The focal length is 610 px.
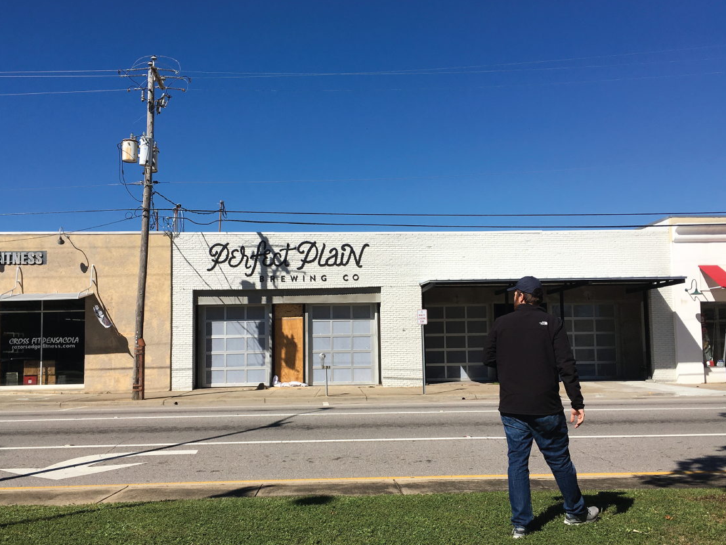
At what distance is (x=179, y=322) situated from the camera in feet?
67.5

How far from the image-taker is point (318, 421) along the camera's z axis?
12331mm

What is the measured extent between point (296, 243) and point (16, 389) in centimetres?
1059

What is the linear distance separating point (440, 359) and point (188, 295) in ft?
30.1

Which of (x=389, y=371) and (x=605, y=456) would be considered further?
(x=389, y=371)

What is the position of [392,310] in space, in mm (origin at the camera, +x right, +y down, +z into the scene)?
(1020, 1304, 21078)

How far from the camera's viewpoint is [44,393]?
20.0 meters

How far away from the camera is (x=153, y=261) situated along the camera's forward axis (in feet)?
68.1

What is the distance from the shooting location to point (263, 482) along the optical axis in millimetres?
6976

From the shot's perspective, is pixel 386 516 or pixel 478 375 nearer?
pixel 386 516

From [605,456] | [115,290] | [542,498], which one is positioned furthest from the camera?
[115,290]

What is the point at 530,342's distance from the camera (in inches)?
187

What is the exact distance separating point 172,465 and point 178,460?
1.18 ft

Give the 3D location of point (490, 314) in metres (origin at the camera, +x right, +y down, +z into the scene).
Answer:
(4.61, 1.53, 22.43)

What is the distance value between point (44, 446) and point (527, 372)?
8.50 metres

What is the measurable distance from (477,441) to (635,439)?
2505mm

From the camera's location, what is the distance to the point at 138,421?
1283 centimetres

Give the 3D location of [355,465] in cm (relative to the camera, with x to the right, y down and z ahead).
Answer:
(-10, 251, 790)

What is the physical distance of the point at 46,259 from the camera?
20.6m

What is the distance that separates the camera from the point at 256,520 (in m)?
5.05

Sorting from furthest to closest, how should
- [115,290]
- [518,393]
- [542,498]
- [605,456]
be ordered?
[115,290], [605,456], [542,498], [518,393]

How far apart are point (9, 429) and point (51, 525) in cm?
827

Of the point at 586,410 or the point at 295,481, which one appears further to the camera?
the point at 586,410
